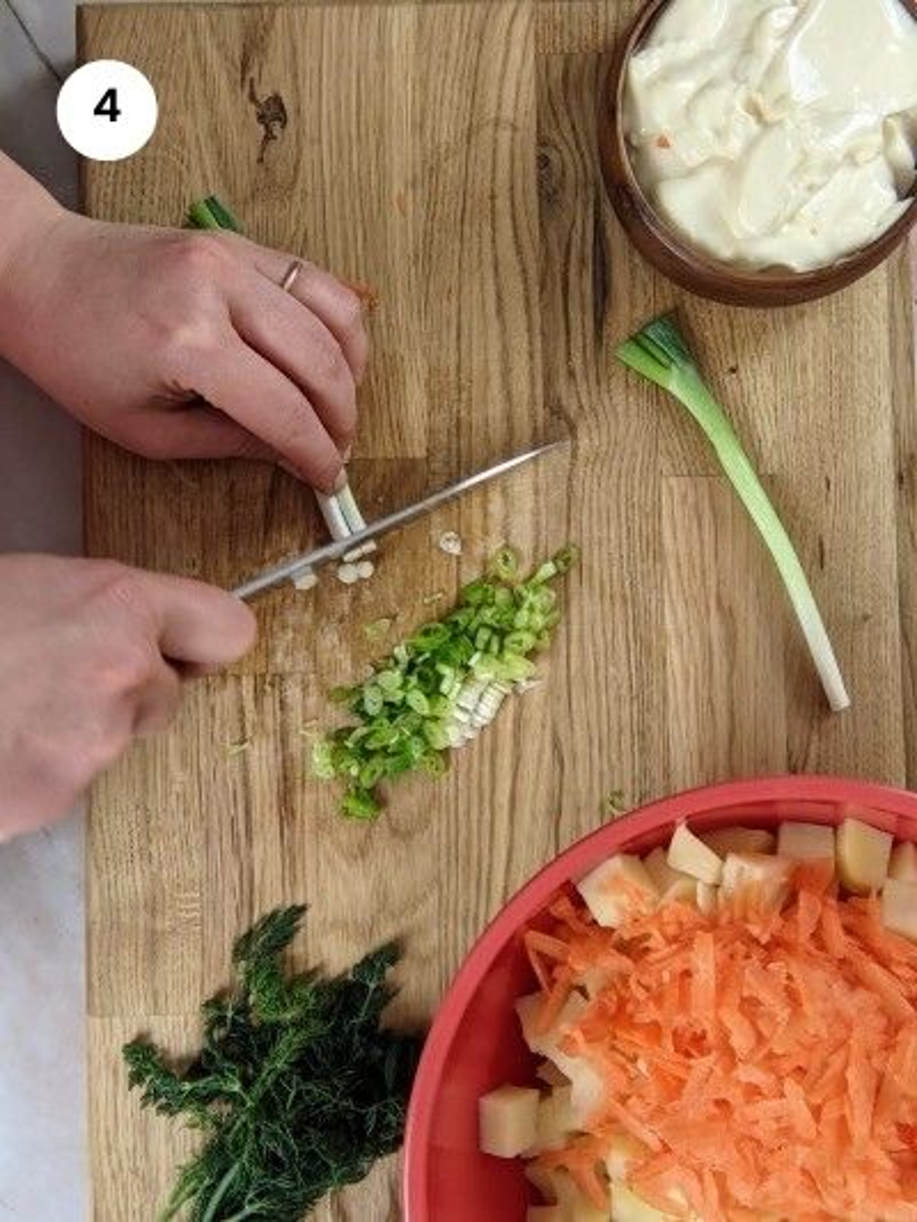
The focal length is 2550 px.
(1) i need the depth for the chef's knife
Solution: It's about 92.7 cm away.
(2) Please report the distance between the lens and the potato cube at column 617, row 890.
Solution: About 87.7 cm.
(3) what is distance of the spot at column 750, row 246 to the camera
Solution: That's 89.2 cm.
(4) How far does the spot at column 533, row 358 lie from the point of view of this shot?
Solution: 94.3 cm or so.
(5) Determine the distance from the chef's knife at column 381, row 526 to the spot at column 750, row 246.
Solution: Around 16.6 cm.
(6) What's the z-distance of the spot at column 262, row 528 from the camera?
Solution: Maybe 94.1 cm.
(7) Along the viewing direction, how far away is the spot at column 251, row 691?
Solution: About 94.1 cm from the camera.
